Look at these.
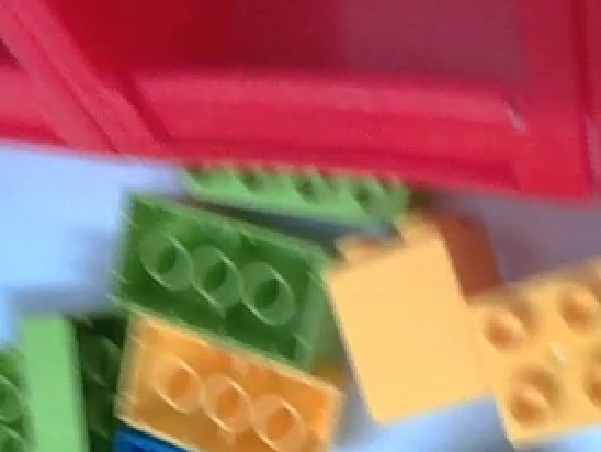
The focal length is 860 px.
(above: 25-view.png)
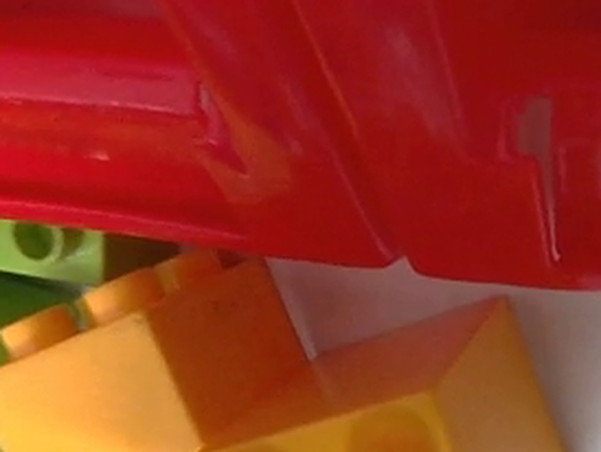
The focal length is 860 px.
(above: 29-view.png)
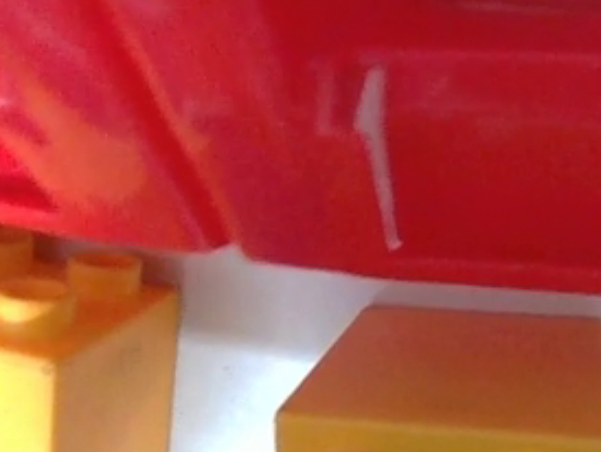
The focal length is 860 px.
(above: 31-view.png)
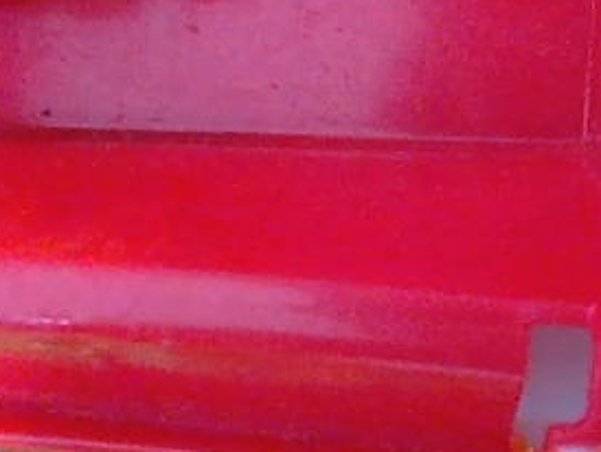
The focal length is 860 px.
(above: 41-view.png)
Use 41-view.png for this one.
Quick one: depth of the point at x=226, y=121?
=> About 0.095 metres
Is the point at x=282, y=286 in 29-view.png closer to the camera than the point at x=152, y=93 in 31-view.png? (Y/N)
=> N
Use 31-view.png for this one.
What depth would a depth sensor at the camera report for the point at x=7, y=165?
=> About 0.086 metres
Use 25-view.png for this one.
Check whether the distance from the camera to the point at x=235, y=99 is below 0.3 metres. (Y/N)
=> Y
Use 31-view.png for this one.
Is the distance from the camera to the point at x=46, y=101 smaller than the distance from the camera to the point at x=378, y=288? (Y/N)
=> Y
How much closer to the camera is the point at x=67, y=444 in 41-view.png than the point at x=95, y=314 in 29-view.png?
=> 0.045 metres
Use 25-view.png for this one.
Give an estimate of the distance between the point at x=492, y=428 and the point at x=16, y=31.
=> About 0.147 metres
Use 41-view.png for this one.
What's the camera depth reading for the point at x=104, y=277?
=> About 0.056 metres
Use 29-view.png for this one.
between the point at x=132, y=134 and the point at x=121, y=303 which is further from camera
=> The point at x=121, y=303
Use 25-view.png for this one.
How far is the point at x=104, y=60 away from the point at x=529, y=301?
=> About 0.110 metres
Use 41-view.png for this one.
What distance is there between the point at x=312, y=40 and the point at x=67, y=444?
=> About 0.047 metres
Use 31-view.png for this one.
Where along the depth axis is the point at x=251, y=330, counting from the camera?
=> About 0.121 metres
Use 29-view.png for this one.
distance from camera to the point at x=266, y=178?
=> About 0.081 metres
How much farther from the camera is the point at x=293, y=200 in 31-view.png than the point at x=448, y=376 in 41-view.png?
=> 0.021 metres
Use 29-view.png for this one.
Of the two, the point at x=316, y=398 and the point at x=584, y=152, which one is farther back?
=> The point at x=316, y=398
